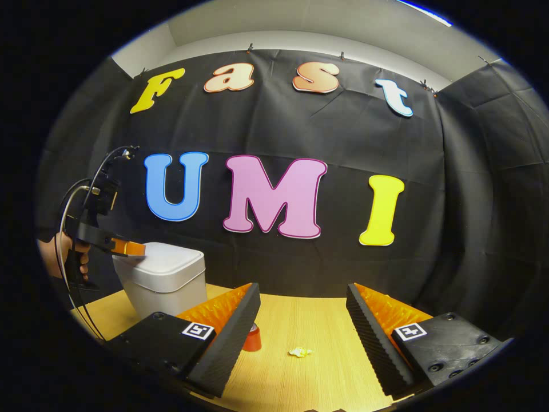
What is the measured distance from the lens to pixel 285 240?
636mm

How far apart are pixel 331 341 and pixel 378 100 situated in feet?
3.497

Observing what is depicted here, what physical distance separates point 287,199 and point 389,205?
0.388m

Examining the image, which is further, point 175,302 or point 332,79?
point 332,79

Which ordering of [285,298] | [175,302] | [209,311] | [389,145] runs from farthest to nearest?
[285,298] → [389,145] → [175,302] → [209,311]

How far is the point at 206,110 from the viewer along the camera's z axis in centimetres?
62.4

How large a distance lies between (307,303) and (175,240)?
0.621 meters

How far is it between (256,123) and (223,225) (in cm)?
43.9

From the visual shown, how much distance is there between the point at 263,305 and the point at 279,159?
616mm

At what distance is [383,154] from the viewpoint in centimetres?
58.7

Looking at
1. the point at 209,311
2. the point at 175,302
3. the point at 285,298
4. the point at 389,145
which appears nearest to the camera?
the point at 209,311

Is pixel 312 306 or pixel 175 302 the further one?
pixel 312 306

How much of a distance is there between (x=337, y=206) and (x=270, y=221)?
0.780 feet

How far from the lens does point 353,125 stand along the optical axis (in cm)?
59.5

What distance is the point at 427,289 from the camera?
22.10 inches

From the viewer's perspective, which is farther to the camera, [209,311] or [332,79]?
[332,79]

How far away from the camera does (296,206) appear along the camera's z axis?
24.11 inches

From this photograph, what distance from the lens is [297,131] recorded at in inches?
23.87

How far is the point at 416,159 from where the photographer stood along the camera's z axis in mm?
577

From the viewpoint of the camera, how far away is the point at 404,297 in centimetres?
62.2

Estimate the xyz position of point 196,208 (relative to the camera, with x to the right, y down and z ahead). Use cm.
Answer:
(-29.7, 0.9, 64.8)

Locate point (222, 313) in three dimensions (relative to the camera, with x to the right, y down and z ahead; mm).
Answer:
(-35, 75, 93)

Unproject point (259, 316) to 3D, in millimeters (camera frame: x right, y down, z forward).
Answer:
(-67, 439, 538)
